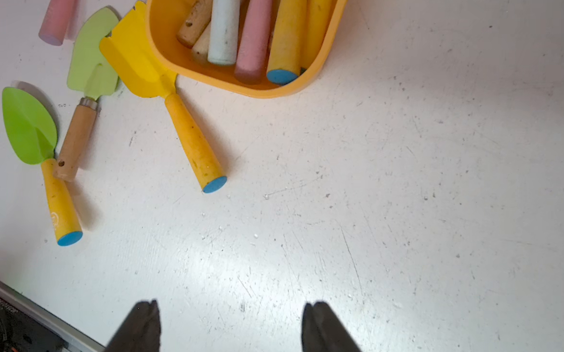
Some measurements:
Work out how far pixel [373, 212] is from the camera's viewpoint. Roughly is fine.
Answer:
Close to 294 millimeters.
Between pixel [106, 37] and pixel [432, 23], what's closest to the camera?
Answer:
Going with pixel [432, 23].
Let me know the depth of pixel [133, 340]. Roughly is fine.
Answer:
It's 77 millimeters away.
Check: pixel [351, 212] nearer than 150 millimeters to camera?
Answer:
no
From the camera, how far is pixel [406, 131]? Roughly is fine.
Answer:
286 millimeters.
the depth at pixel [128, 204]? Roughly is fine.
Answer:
I'd say 346 millimeters.
